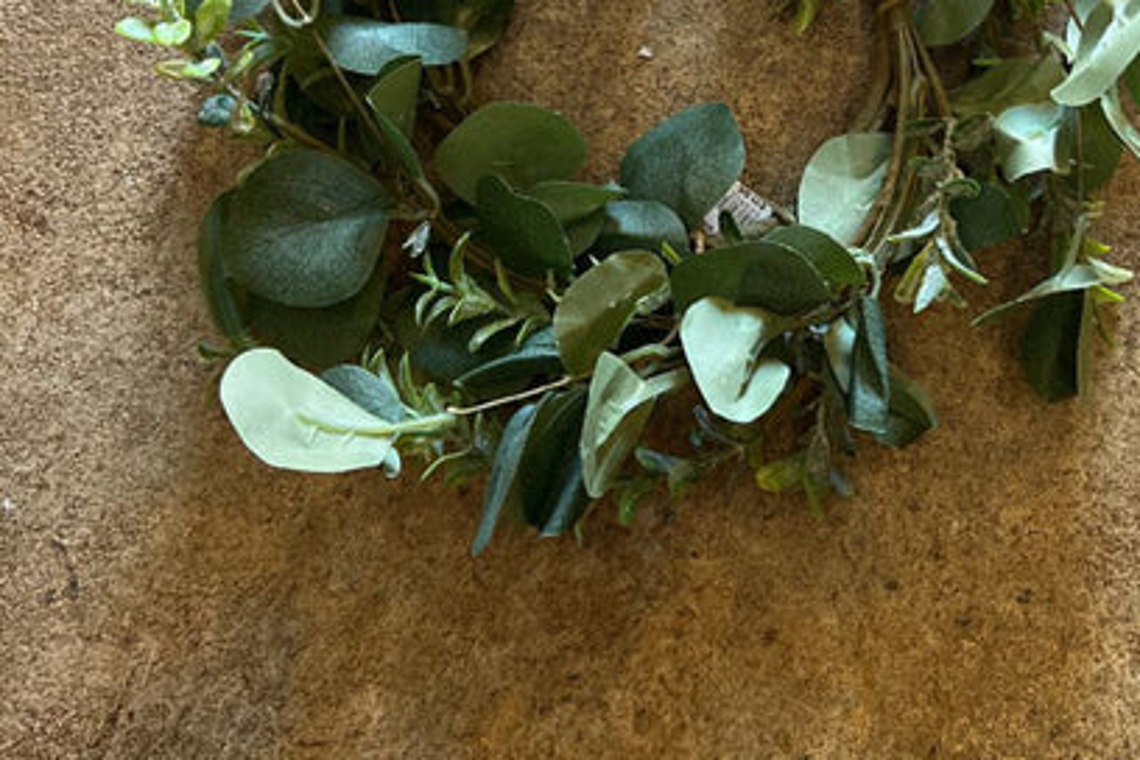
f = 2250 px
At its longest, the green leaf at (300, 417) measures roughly 57 millimeters.
